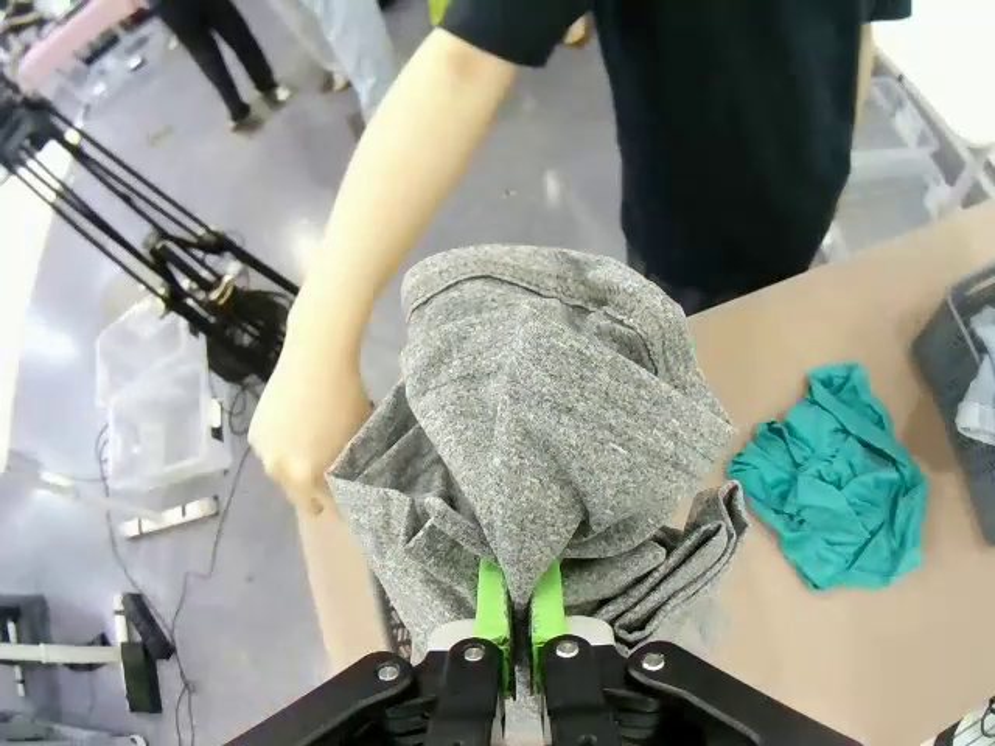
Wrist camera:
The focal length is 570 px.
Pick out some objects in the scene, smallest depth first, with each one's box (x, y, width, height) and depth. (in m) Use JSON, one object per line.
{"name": "gray plastic basket", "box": [913, 266, 82, 278], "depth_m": 0.469}
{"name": "teal cloth", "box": [729, 364, 199, 225], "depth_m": 0.473}
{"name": "clear plastic bin", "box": [822, 162, 125, 99], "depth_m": 1.443}
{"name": "white cloth", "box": [300, 0, 96, 121], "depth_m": 1.510}
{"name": "clear plastic bin", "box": [850, 76, 89, 106], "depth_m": 1.520}
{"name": "clear plastic bin", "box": [107, 361, 125, 130], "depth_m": 1.852}
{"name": "clear plastic bin", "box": [96, 297, 109, 110], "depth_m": 2.032}

